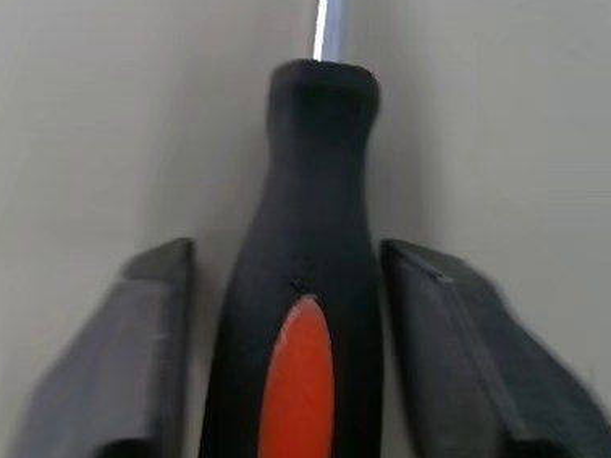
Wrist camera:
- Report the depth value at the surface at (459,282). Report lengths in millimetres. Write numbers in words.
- Eighty-one millimetres.
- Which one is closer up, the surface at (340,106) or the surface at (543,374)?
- The surface at (543,374).
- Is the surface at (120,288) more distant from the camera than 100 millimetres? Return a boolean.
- False
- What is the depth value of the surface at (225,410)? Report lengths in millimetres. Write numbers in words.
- Seventy-nine millimetres.
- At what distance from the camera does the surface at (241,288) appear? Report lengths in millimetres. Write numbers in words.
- Eighty-five millimetres.
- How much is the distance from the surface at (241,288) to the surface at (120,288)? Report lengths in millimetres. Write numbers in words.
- Seventeen millimetres.
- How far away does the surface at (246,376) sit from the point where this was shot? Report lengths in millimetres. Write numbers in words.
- Seventy-nine millimetres.
